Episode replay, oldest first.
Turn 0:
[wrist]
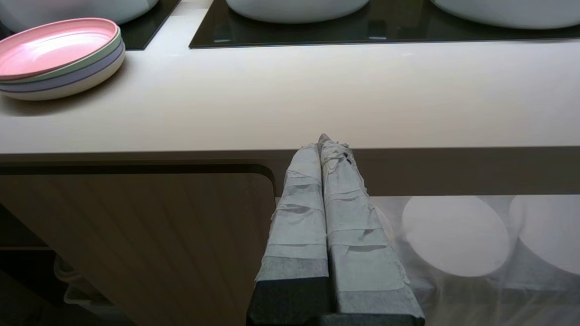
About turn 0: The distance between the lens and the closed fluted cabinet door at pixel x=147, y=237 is 51 centimetres.
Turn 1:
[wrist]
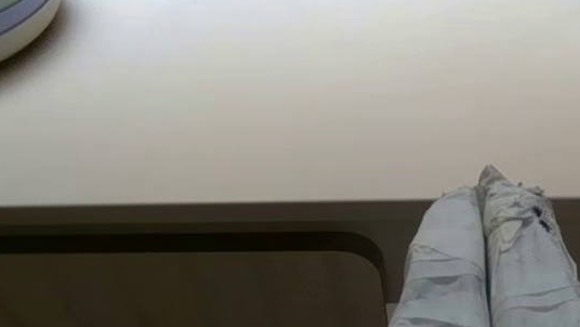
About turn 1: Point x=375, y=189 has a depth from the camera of 37 centimetres.
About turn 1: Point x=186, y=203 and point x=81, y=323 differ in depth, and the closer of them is point x=186, y=203.
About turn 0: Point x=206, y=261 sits 56 centimetres from the camera.
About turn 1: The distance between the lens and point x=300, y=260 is 40 centimetres.
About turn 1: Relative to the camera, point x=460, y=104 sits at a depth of 42 centimetres.
